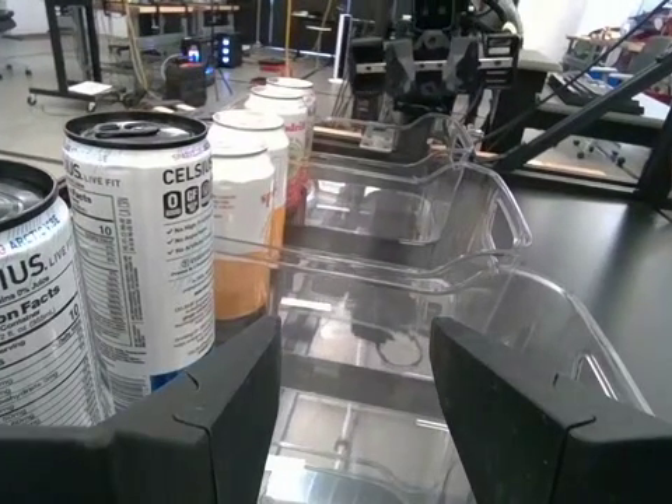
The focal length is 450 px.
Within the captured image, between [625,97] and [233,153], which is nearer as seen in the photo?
[233,153]

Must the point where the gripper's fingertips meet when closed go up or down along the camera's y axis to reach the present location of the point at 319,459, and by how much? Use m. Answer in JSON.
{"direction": "down", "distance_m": 0.088}

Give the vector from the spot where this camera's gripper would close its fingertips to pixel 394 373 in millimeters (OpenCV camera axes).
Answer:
(31, 58, 186)

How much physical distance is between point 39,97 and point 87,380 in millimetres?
5434

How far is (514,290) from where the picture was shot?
0.734 feet

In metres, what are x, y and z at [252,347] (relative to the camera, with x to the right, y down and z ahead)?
(-0.015, 0.018, 0.083)

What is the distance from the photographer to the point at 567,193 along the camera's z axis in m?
0.706

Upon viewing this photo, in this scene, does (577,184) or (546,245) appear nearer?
(546,245)

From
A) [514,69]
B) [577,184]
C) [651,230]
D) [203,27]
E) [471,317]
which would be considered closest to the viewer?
[471,317]

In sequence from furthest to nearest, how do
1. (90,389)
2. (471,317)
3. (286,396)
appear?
(286,396) → (471,317) → (90,389)

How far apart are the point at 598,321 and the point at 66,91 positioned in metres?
5.013

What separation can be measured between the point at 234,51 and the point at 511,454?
4833 mm

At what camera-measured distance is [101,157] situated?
15.9 centimetres

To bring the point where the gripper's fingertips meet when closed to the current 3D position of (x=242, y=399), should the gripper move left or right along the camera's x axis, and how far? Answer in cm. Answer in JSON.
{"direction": "left", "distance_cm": 2.2}

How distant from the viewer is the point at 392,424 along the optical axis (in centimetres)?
25.9

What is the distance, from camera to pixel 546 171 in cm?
76.6

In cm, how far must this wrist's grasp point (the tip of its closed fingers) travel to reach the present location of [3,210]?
9.5

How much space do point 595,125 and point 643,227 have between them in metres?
0.541

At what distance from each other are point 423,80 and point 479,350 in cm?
49.1

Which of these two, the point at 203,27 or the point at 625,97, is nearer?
the point at 625,97

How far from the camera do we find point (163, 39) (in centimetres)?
417.9

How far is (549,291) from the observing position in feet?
0.704

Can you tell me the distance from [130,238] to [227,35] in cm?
471.5

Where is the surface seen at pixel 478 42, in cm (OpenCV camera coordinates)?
(15.1, -22.3, 48.8)

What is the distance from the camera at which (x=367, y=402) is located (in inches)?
10.68

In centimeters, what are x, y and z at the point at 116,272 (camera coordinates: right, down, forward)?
(-8.8, 0.8, 17.9)

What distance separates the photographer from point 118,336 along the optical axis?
0.648ft
